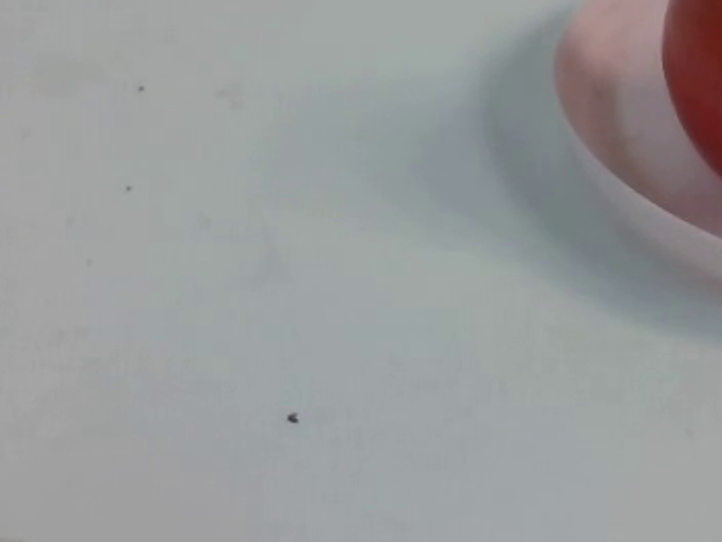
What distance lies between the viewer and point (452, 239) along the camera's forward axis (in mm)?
332

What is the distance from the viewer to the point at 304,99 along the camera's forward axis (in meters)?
0.386

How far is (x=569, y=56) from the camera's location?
0.373 meters

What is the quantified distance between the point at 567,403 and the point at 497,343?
0.082ft

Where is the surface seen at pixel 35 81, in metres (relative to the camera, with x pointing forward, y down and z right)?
(0.403, -0.060, -0.103)

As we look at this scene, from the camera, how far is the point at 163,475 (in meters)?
0.275

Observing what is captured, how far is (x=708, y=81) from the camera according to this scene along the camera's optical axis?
30.0 cm

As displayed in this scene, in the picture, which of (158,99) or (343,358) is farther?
(158,99)

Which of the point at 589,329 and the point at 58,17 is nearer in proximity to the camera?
the point at 589,329

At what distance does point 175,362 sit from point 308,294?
39mm

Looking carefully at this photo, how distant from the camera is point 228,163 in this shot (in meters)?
0.363

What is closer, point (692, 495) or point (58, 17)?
point (692, 495)

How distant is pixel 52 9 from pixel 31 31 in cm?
1.5

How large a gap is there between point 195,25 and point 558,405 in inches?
8.14

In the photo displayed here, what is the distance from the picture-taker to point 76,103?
1.282 feet

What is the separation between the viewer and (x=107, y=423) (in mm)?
288

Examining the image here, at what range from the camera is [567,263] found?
322 millimetres

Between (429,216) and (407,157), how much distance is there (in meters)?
0.028

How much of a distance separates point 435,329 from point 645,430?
0.189 feet

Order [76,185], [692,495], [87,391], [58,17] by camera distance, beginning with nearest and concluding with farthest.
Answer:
1. [692,495]
2. [87,391]
3. [76,185]
4. [58,17]

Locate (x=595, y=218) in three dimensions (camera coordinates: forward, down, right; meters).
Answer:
(0.335, -0.014, 0.064)

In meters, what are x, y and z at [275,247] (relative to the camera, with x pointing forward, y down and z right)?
(0.333, -0.006, -0.023)

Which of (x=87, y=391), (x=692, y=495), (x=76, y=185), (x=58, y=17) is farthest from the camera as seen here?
(x=58, y=17)
